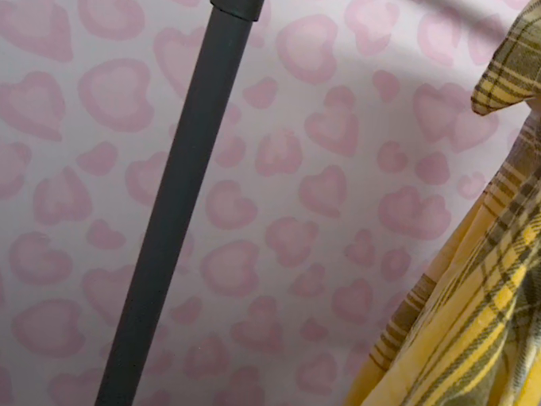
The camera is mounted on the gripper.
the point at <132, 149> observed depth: 63.8 cm
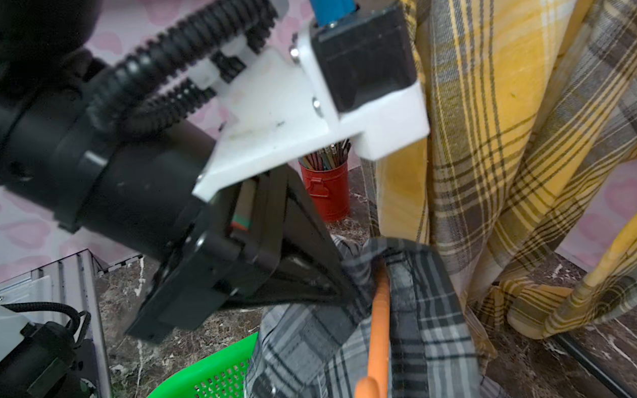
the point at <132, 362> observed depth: 50.7 cm
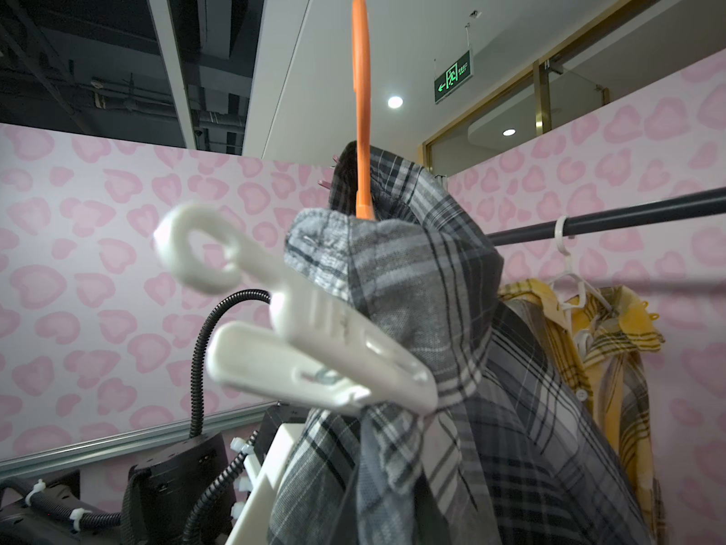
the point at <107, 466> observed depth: 61.2 cm
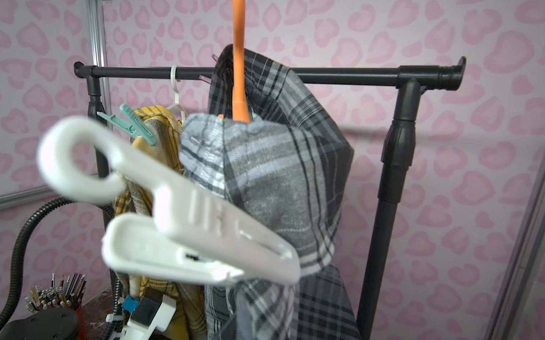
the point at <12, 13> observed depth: 58.5 cm
